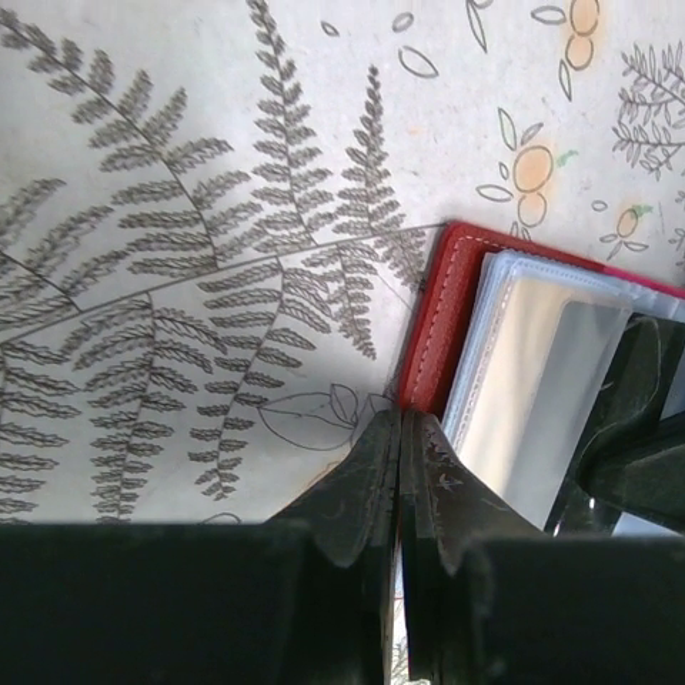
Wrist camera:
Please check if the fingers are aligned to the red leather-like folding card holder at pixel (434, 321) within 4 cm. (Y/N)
Y

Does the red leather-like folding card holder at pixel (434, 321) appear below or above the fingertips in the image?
Above

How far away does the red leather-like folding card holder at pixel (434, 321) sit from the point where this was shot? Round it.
Approximately 15 cm

